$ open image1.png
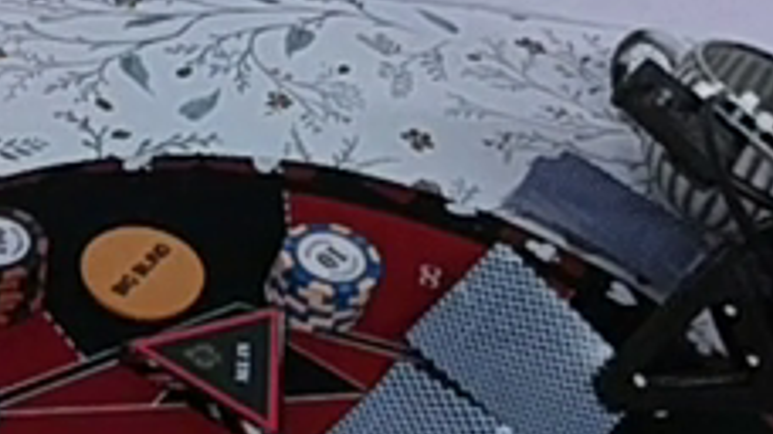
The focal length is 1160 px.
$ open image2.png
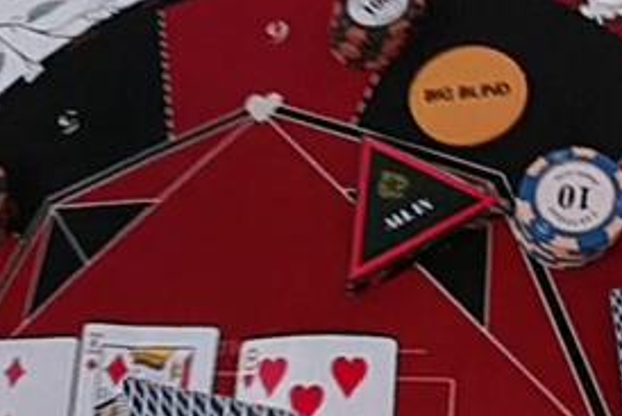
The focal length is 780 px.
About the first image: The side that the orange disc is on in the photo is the left.
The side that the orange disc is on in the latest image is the right.
